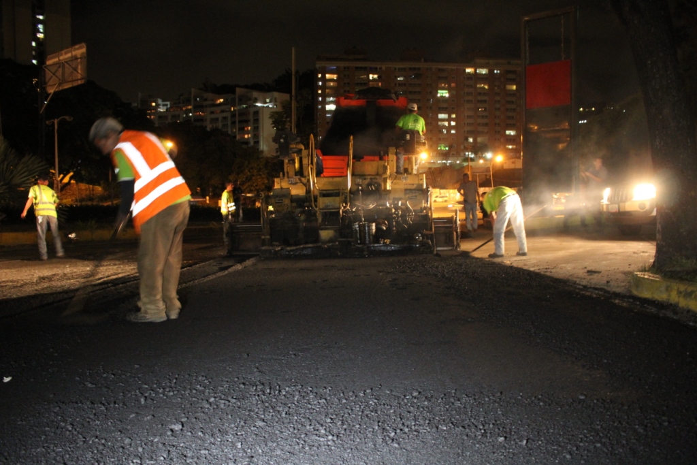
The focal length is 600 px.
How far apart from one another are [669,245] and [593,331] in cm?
287

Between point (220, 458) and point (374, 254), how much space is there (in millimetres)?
8242

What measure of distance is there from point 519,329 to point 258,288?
344 centimetres

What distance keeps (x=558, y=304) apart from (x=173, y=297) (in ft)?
12.3

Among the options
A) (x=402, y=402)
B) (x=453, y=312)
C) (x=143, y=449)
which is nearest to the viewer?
(x=143, y=449)

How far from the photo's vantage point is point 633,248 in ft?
36.9

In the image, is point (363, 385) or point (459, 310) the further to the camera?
point (459, 310)

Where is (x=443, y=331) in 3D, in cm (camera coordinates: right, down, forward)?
(78, 81, 496)

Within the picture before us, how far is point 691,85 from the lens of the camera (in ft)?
31.9

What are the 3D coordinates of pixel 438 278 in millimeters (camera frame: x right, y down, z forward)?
(1181, 602, 7922)

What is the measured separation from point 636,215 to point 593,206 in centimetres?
283

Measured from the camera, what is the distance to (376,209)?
1122 centimetres

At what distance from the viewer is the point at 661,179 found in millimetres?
7129

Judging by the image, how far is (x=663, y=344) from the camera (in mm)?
4520

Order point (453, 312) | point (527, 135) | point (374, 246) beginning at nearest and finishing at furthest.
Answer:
point (453, 312)
point (374, 246)
point (527, 135)

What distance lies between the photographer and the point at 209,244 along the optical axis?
56.2 feet

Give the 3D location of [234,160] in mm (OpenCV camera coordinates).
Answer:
(-11762, -7443, 61938)

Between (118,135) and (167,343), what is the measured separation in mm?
1977

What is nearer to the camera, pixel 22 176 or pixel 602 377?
pixel 602 377

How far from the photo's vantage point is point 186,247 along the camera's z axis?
16.1 meters

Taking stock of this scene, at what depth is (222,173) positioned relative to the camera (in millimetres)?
62219

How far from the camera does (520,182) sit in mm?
29875

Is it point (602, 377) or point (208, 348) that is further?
point (208, 348)
